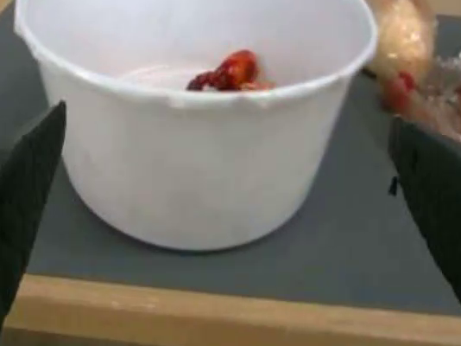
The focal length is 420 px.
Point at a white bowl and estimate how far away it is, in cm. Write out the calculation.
Position in the image: (186, 169)
Edges: (16, 3), (325, 149)
Apparent span = √((325 − 16)² + (149 − 3)²) = 342 px
Actual span ≈ 20.2 cm
Depth = focal length × actual span ÷ apparent span = 420 × 20.2 ÷ 342 = 24.8 cm
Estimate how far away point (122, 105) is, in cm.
20.8
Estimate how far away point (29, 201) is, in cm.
10.2
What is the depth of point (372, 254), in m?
0.27
